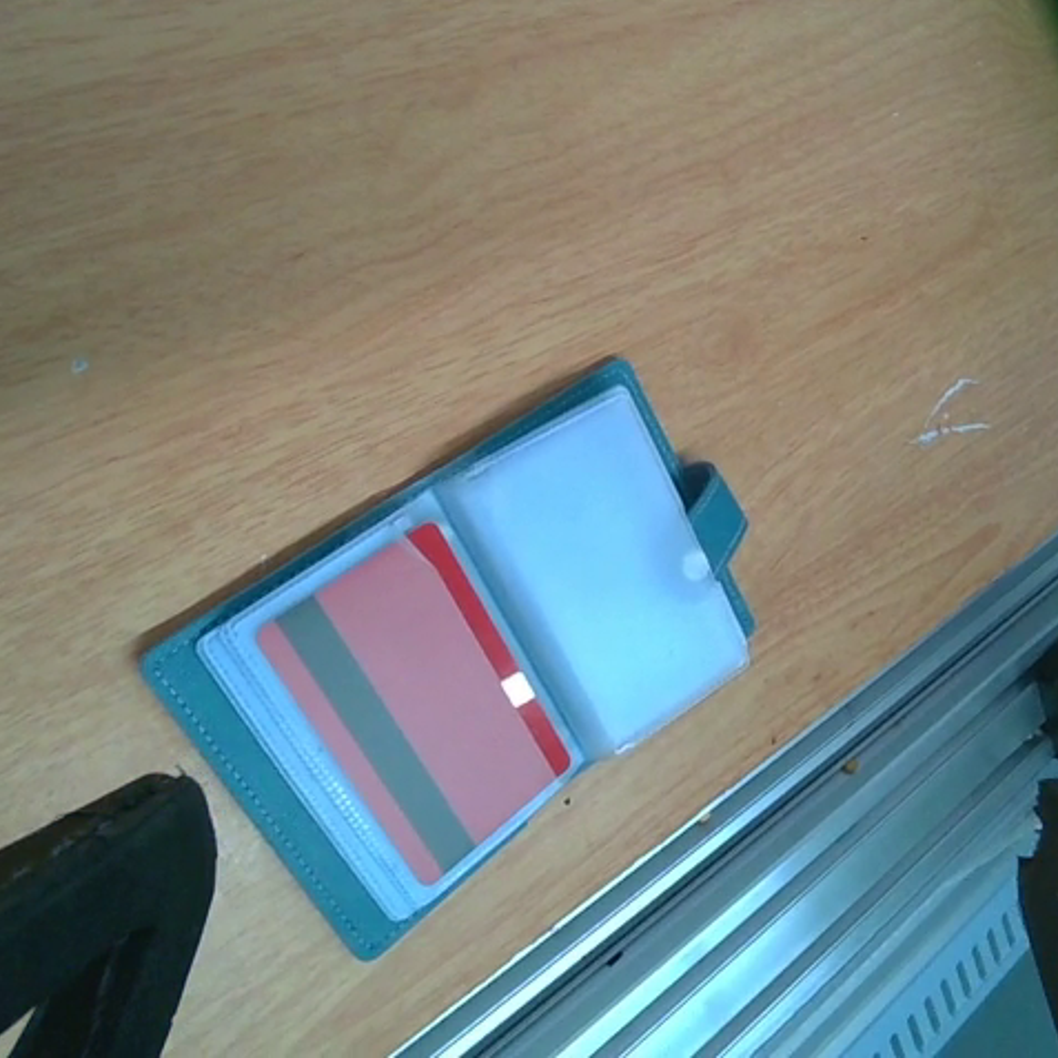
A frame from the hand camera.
The red credit card near (398, 664) is approximately 5 centimeters in width.
